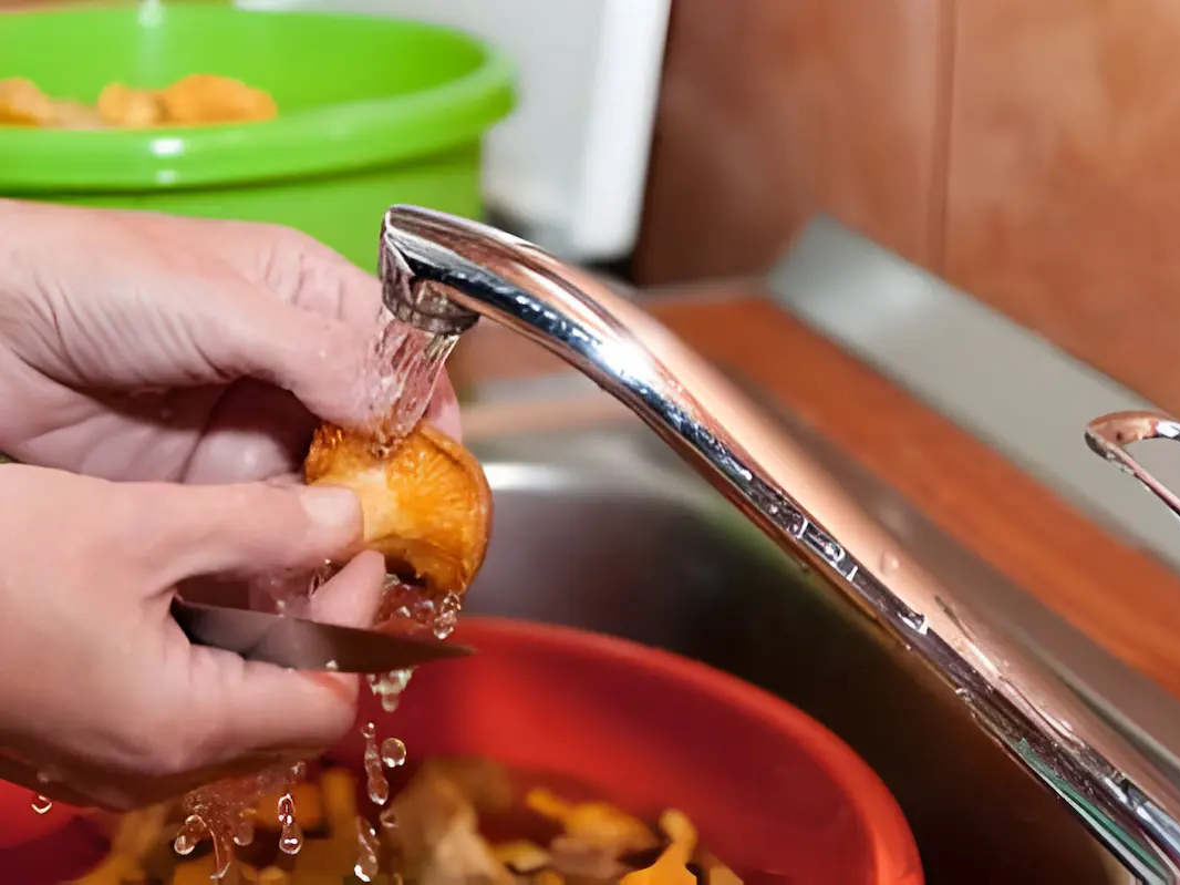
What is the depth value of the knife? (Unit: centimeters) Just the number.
57
